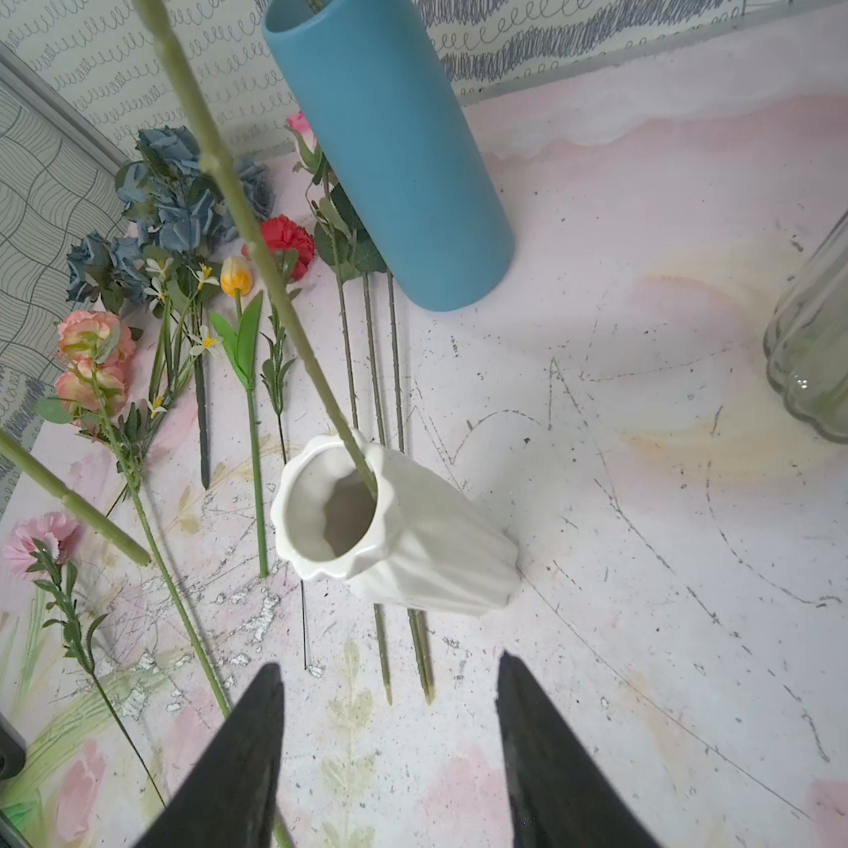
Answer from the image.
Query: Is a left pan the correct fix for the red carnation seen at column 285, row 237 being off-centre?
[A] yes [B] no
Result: [A]
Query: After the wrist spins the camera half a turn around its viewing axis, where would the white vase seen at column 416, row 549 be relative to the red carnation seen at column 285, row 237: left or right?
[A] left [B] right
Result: [A]
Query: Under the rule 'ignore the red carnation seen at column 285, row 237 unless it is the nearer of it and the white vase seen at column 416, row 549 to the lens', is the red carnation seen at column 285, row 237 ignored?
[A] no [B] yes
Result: [B]
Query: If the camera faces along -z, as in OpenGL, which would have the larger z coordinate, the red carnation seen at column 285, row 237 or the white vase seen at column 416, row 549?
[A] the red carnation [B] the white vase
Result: [B]
